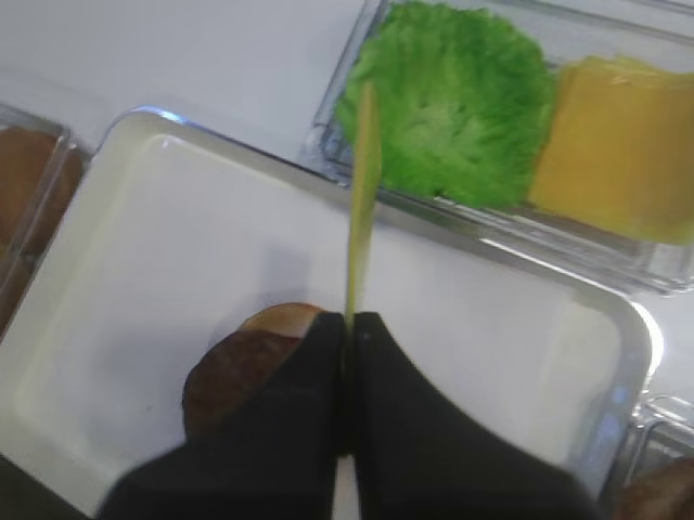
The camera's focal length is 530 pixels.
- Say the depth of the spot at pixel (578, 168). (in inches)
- 11.0 in
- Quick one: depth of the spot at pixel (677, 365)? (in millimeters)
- 285 mm
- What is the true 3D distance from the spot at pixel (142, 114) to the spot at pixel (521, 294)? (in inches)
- 11.1 in
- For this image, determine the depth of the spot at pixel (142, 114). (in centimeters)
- 37.5 cm
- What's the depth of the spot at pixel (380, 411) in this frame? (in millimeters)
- 76 mm
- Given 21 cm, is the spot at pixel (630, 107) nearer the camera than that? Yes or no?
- no
